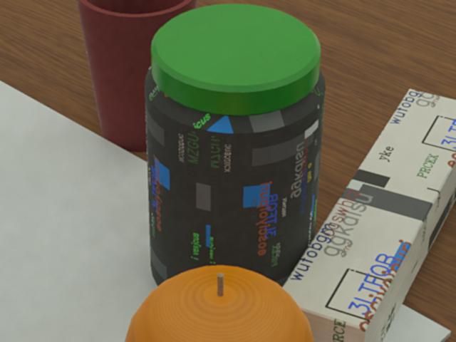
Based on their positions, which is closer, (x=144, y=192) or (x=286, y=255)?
(x=286, y=255)

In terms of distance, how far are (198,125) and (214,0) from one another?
336 millimetres

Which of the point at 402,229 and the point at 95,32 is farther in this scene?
the point at 95,32

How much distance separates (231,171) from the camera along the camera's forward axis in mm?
521

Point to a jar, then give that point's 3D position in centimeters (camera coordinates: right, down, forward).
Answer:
(233, 141), at (0.2, -1.2, 51.2)

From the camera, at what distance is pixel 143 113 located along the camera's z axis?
0.672 meters

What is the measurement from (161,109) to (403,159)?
15.6 centimetres

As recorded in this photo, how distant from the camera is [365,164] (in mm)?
619

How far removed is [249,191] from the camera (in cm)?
52.8

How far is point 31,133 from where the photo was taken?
27.54 inches

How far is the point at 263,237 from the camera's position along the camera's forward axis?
0.545 metres

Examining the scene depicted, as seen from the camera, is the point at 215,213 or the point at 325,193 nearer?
the point at 215,213

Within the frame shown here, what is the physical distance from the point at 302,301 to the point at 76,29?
329 mm

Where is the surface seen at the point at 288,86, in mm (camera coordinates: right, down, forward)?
(25, -35, 508)

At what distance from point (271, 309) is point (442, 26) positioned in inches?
14.97

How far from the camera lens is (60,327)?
57.3cm

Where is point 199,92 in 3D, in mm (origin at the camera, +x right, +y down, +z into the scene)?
(-12, -32, 505)

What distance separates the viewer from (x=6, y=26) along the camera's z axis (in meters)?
0.802
